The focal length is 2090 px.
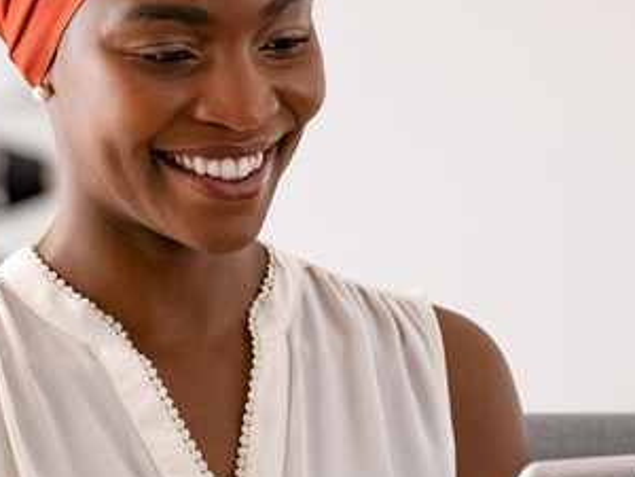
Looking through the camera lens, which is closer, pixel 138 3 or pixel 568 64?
pixel 138 3

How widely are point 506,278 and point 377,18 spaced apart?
0.49 metres

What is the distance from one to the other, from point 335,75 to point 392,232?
0.25 m

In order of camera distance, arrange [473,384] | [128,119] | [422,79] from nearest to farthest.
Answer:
[128,119] → [473,384] → [422,79]

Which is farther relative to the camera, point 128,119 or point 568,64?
point 568,64

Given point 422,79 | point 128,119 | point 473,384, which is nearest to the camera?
point 128,119

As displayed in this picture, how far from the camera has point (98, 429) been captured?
156 centimetres

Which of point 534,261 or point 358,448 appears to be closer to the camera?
point 358,448

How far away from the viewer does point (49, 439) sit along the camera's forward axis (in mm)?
1540

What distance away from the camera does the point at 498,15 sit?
340cm

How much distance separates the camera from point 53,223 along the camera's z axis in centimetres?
161

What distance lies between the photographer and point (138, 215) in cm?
148

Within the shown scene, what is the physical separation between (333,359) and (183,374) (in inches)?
5.2

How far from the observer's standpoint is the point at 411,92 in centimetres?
327

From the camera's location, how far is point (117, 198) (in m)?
1.49

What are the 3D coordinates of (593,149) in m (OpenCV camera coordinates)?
(0.47, -0.15, 3.57)

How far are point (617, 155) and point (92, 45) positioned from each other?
2.25 m

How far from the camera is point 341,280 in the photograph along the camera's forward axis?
175cm

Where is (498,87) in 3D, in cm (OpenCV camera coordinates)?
(29, -24, 339)

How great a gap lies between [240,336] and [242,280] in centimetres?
4

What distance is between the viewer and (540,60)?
3453 mm

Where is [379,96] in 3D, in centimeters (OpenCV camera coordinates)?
(10, -22, 324)

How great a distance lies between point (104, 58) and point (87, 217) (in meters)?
0.15
